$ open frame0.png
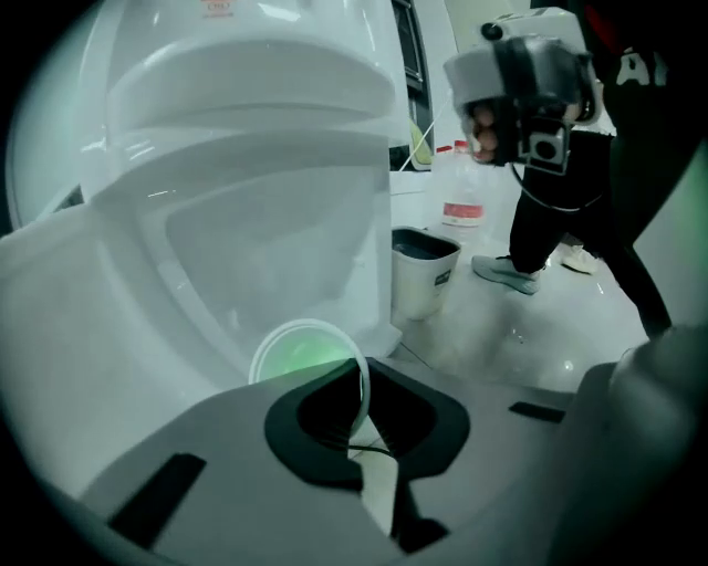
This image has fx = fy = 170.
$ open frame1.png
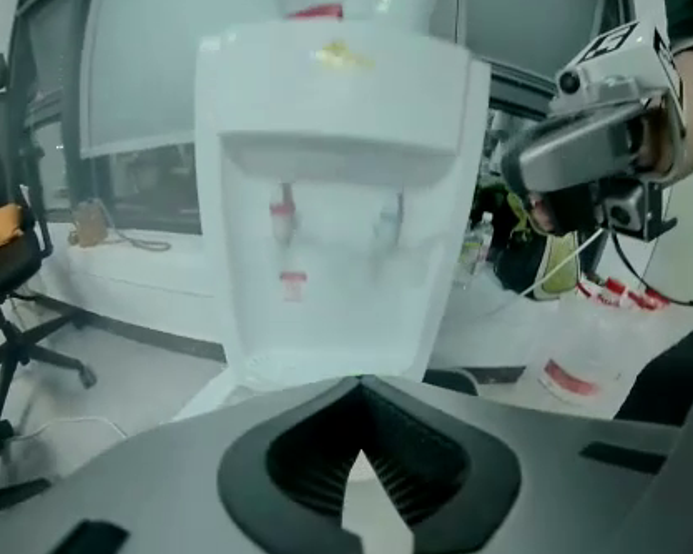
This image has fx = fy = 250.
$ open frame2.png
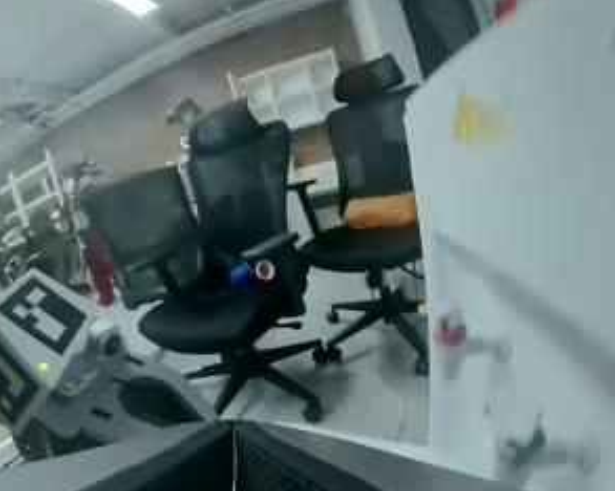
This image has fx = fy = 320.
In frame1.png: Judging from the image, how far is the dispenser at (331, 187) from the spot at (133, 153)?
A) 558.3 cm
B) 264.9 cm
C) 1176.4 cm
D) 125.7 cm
D)
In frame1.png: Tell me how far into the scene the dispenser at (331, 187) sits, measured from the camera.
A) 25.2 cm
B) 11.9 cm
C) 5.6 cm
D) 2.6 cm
A)
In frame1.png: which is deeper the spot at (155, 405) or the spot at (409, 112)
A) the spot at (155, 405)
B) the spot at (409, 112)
A)
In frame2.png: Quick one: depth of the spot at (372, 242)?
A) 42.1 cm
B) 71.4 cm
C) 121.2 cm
C)
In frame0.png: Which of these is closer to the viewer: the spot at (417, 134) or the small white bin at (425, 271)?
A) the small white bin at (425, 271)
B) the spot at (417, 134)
A)
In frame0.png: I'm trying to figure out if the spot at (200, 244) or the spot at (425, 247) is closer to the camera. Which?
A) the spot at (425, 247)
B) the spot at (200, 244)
B)
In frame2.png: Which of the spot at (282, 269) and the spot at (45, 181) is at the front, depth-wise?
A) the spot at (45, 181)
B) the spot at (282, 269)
B)
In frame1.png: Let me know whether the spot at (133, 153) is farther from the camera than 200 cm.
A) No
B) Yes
A)
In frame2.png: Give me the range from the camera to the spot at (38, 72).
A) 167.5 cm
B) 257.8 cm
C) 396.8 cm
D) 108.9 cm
B)
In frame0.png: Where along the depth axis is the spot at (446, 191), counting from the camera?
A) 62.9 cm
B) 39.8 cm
A)
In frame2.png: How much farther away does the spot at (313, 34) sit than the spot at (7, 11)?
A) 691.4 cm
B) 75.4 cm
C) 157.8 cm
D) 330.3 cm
C)
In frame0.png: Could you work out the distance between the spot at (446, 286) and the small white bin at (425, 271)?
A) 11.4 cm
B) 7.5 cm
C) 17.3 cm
A)
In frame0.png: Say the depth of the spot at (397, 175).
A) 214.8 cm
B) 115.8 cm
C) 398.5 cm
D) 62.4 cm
D)
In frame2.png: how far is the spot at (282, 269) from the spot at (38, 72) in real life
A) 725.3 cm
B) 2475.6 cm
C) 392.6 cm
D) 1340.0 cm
C)
